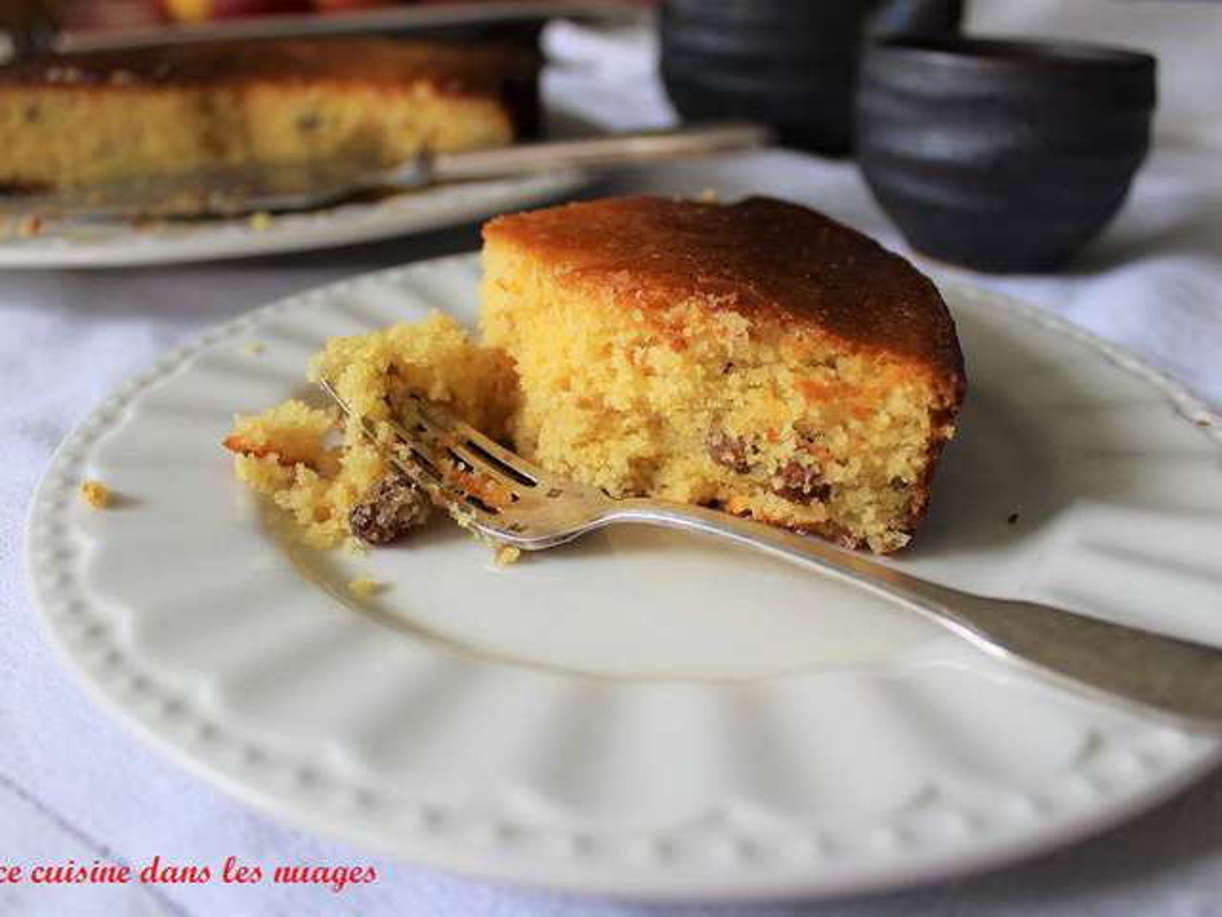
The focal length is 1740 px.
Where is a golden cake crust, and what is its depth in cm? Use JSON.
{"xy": [743, 270], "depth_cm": 31.7}
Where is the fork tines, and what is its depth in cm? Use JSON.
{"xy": [459, 465], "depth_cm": 31.3}
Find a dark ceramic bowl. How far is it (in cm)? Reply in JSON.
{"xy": [1001, 146], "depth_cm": 39.9}
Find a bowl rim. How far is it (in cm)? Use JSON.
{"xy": [1011, 54], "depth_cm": 42.2}
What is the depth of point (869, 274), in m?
0.325
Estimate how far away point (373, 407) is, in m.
0.312
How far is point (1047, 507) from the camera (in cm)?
30.4
